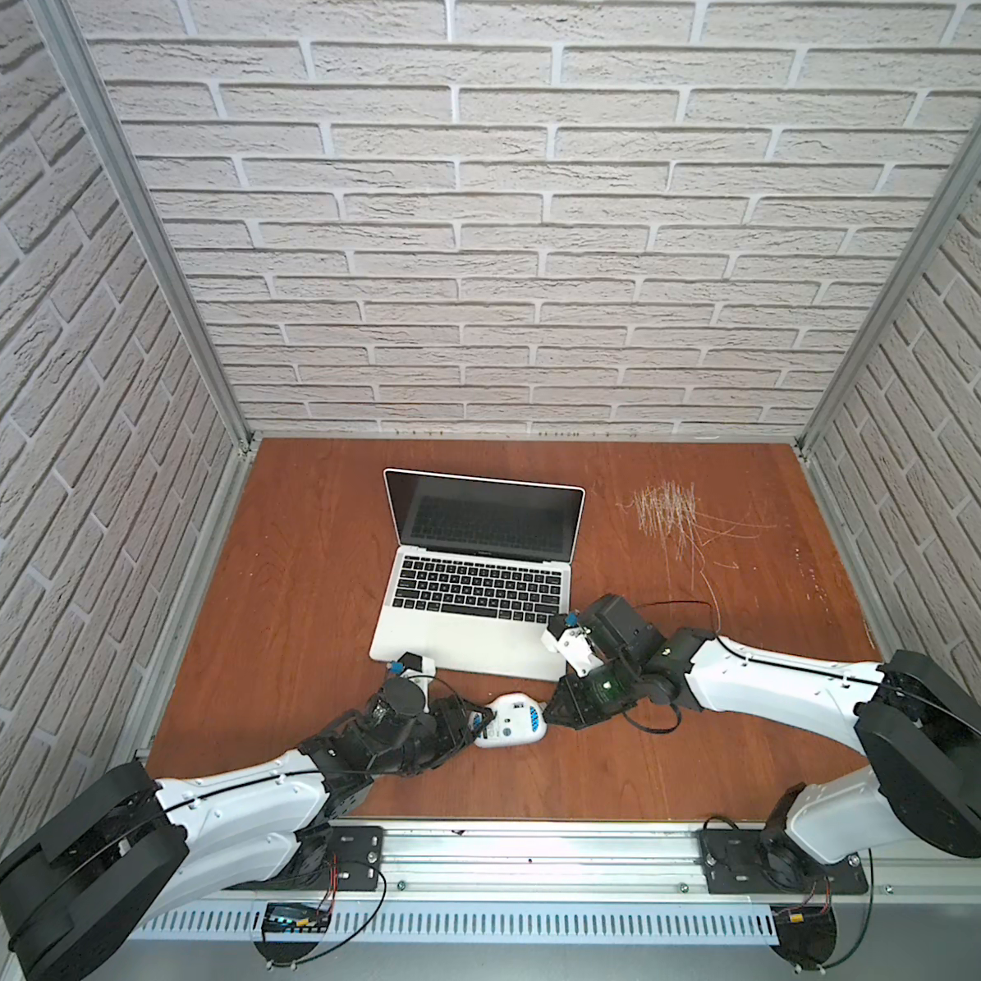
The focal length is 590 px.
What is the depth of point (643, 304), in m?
1.039
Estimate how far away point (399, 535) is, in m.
1.031
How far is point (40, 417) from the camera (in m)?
0.710
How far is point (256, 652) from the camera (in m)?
0.938
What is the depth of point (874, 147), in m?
0.837
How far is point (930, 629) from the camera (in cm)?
92.3
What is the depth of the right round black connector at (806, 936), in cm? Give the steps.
Edge pixels: (776, 936), (837, 936)
Actual size ≈ 7.4 cm
Size in the image = 837 - 776 = 61 px
Depth = focal length · actual size / size in the image = 590 · 7.4 / 61 = 71.6 cm
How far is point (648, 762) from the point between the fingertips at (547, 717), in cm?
15.4
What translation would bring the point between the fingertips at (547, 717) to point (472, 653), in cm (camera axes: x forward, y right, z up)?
10.4, -11.0, 6.3
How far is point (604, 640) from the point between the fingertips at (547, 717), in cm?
19.5
